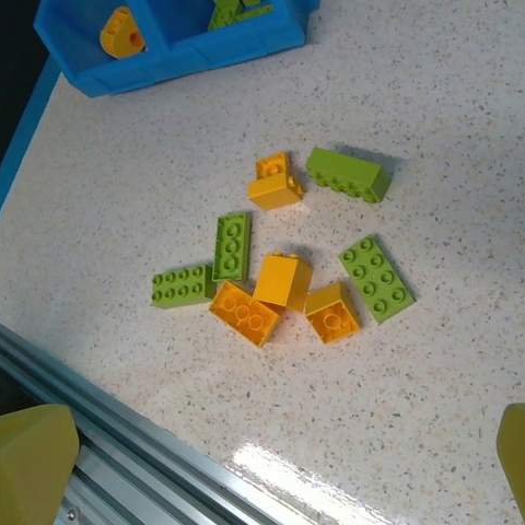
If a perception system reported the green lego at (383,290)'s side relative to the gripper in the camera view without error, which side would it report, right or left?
right
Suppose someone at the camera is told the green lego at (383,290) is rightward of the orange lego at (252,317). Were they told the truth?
yes
